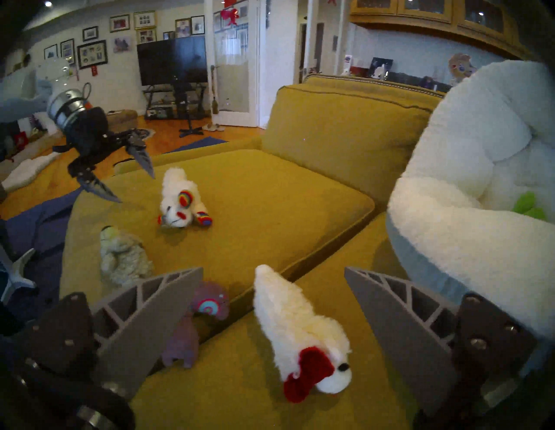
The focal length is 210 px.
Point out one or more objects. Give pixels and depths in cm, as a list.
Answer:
- lamb [294, 318]: 21.2 cm

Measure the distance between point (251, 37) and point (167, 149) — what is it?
6.647 feet

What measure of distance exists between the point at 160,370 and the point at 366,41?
2.507 metres

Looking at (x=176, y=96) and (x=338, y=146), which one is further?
(x=176, y=96)

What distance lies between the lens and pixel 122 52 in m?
3.368

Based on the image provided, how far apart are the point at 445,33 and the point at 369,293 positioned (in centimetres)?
197.8

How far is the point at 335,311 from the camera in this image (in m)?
0.274

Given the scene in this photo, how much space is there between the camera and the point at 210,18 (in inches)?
106.06

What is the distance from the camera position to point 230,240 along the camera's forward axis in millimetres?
376

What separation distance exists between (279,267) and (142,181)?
0.434 meters

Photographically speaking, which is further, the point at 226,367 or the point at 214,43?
the point at 214,43

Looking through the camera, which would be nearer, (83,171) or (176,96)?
(83,171)

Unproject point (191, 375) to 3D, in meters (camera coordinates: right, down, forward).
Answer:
(-0.096, 0.189, 0.218)

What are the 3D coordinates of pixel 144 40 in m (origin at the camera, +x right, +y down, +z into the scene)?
(-2.617, -3.518, 3.509)

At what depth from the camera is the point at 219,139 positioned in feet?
9.626

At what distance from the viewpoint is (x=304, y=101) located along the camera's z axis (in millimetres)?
738

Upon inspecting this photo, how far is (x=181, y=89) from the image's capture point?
3651 millimetres

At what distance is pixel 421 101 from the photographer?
55.5 centimetres
